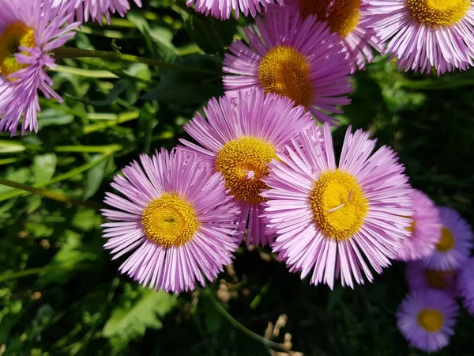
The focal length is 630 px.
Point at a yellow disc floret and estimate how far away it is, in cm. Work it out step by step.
Location: (338, 204)
Edges: (332, 171), (344, 239)
Size in pixels = √((344 - 332)² + (239 - 171)²) = 69 px
Real size ≈ 1.9 cm
Distance from the camera = focal length × real size / size in pixels = 630 × 1.9 / 69 = 17.3 cm
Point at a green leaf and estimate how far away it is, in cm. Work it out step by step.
Location: (139, 316)
Edges: (103, 335), (174, 296)
Size in pixels = √((174 - 103)² + (335 - 296)²) = 81 px
Real size ≈ 2.9 cm
Distance from the camera = focal length × real size / size in pixels = 630 × 2.9 / 81 = 22.6 cm
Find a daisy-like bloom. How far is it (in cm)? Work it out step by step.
Location: (337, 207)
Edges: (317, 128), (353, 285)
Size in pixels = √((353 - 317)² + (285 - 128)²) = 161 px
Real size ≈ 4.4 cm
Distance from the camera = focal length × real size / size in pixels = 630 × 4.4 / 161 = 17.2 cm
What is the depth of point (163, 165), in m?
0.18
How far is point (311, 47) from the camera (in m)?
0.18
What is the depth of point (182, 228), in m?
0.18
